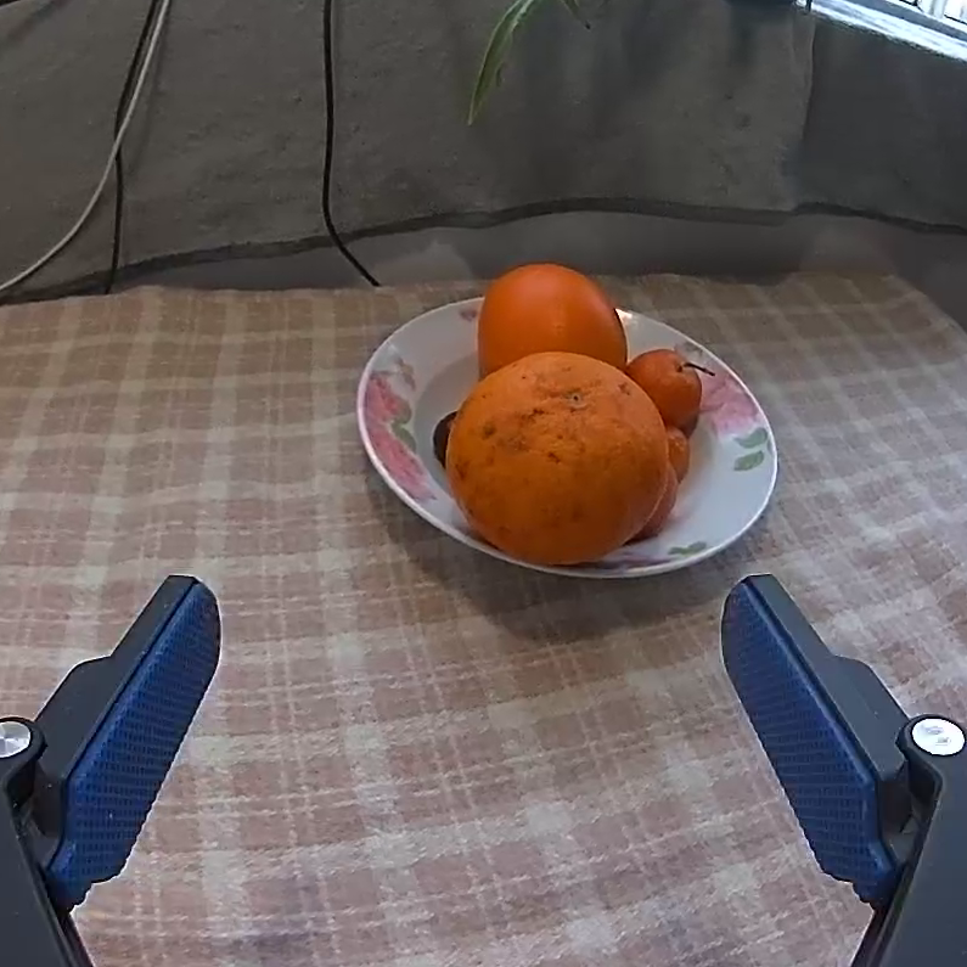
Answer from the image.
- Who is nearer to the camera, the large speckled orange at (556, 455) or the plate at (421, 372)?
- The large speckled orange
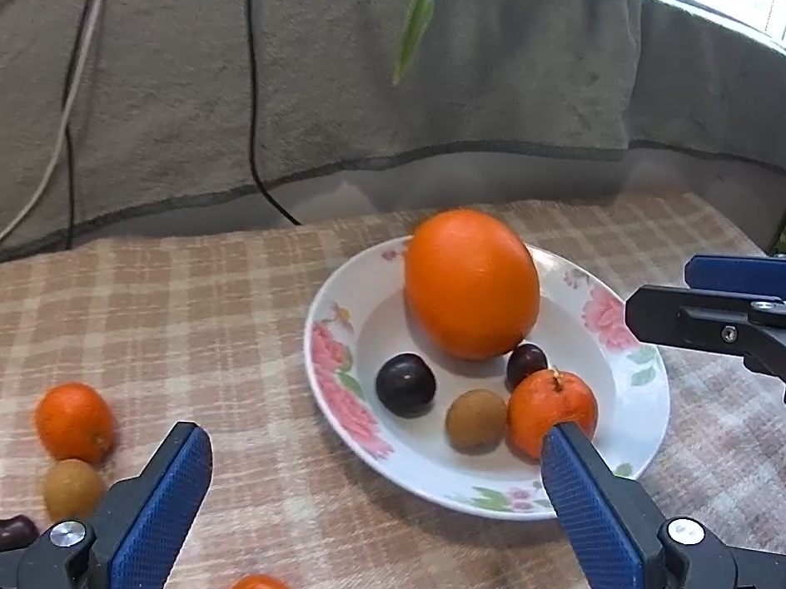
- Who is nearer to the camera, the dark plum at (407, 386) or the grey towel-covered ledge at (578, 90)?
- The dark plum
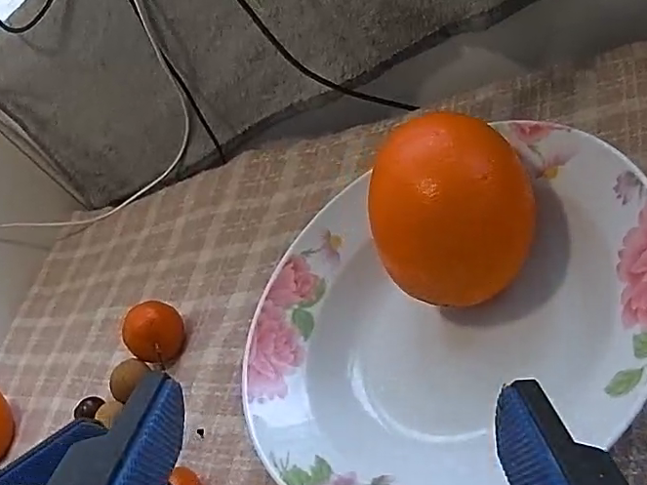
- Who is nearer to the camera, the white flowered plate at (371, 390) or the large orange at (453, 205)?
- The large orange
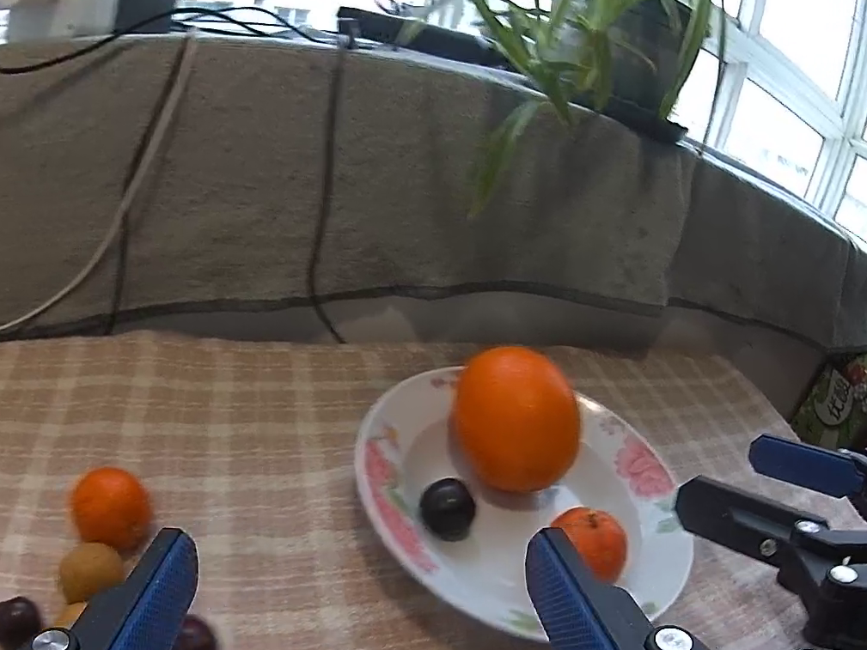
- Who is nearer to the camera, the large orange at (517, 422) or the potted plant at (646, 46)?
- The large orange
